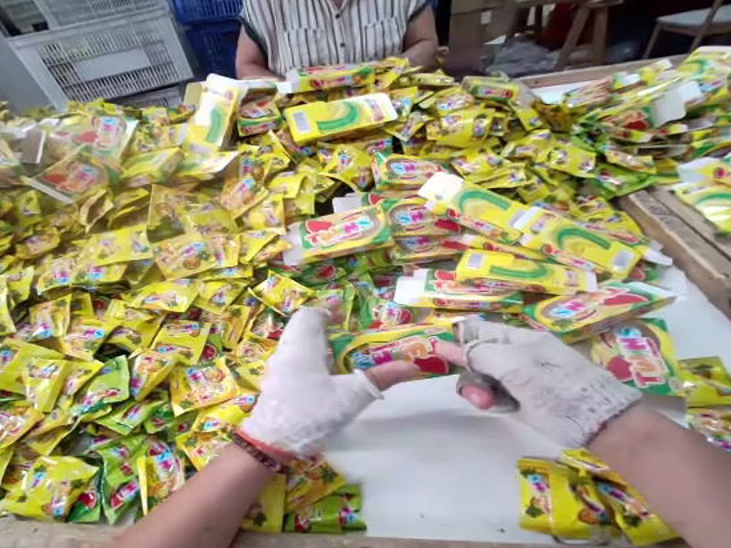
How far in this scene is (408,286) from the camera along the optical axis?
0.466 m

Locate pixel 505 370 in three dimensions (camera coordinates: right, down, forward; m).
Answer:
(0.089, 0.085, 0.283)

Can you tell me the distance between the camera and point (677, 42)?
7.631 ft

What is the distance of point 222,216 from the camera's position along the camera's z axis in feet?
1.574

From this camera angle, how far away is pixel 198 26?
1.776 m

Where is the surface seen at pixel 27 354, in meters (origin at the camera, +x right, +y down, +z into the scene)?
(-0.328, 0.104, 0.354)

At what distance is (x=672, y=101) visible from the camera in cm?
72.8

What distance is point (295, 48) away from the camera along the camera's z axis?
1046 millimetres

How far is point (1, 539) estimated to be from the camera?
0.816 feet

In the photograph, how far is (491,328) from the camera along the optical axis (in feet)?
1.057

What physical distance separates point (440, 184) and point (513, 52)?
10.219 feet

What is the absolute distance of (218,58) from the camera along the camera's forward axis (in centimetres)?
207.9

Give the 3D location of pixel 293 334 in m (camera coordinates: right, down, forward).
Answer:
(-0.055, 0.061, 0.304)

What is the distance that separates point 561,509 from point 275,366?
23.0cm
